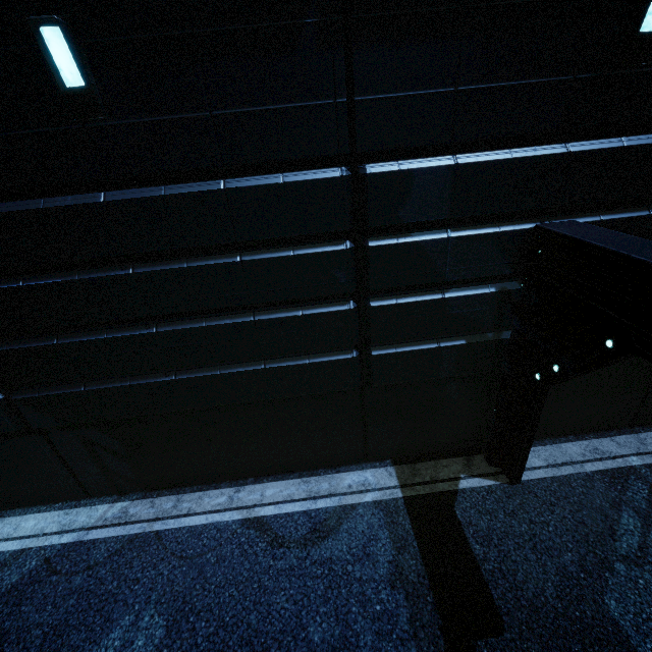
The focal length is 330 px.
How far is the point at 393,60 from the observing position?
12.5 ft

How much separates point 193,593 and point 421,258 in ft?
21.3

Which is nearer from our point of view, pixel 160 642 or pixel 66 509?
pixel 160 642

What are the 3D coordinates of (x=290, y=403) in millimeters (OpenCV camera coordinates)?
(-669, 1483, 6203)

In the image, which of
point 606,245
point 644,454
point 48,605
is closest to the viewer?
point 606,245

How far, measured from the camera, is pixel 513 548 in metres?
5.50

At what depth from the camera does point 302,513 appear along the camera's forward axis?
634cm

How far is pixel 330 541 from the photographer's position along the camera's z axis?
586 centimetres

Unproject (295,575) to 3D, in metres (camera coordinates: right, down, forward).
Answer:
(-0.50, 4.17, 5.45)

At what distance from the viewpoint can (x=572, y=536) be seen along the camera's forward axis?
18.3ft

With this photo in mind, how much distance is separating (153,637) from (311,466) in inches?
140

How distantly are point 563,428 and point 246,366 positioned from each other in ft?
22.9

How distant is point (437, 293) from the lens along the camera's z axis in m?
5.15

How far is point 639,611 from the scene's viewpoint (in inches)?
184

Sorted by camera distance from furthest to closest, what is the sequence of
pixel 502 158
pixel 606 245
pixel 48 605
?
pixel 48 605 → pixel 502 158 → pixel 606 245

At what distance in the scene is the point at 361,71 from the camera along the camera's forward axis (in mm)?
3840

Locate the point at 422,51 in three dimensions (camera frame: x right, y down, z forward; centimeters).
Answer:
(112, -320, 379)

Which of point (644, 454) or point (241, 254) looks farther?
point (644, 454)

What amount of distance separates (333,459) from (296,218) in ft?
16.9

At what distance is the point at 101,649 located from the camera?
15.9 ft

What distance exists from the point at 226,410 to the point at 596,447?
7.82 metres

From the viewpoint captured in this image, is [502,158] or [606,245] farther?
[502,158]

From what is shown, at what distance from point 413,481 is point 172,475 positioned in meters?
5.03
